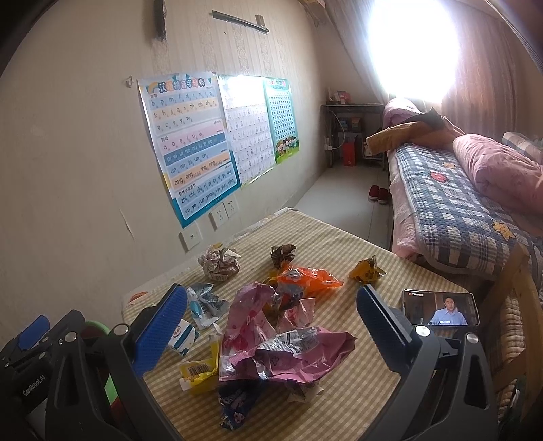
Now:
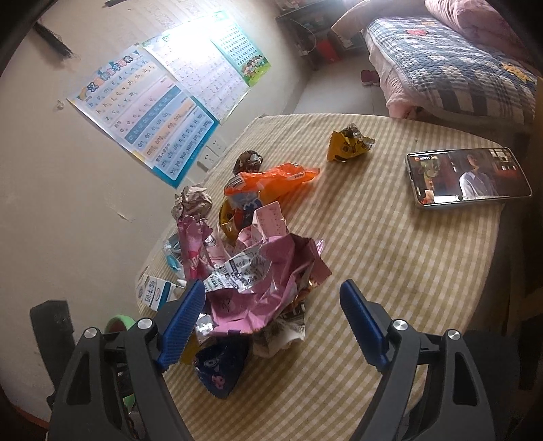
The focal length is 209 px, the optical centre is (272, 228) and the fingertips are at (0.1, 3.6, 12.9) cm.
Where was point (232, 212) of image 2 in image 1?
[280, 294]
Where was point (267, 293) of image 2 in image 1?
[319, 361]
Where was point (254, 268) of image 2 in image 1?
[302, 343]
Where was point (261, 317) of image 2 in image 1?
[310, 375]
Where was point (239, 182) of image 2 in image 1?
[297, 276]
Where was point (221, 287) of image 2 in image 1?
[281, 350]
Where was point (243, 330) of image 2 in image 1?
[299, 381]
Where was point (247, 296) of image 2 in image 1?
[295, 360]
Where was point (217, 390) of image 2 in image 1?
[235, 425]
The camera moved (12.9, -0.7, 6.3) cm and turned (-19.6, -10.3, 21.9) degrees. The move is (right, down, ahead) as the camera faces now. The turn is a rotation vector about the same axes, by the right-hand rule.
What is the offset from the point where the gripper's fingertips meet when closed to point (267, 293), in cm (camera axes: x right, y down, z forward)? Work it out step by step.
Match in image 1: (319, 361)
Lens distortion: too large to triangulate
Depth ≈ 14.5 cm
Right of the camera ≈ -0.3 cm
Down from the camera ≈ 4.7 cm
From the fingertips = (right, down, depth) - fingertips = (-0.3, 4.7, 14.5) - (0.1, 3.6, 12.9) = (-0.4, 1.1, 1.6) cm
Would closing now pinch that exact spot? maybe
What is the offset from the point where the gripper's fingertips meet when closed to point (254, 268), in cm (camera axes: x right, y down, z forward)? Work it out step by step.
Match in image 1: (302, 343)
Lens distortion: too large to triangulate
Depth ≈ 17.1 cm
Right of the camera = (x - centre x) × depth / focal length = (254 - 272) × 17.1 / 209 = -1.5 cm
Down from the camera = (y - centre y) × depth / focal length = (268 - 228) × 17.1 / 209 = 3.3 cm
From the fingertips = (right, down, depth) - fingertips = (-1.5, 3.3, 17.1) - (0.1, 3.6, 12.9) = (-1.6, -0.3, 4.2) cm
Would closing now pinch that exact spot? no
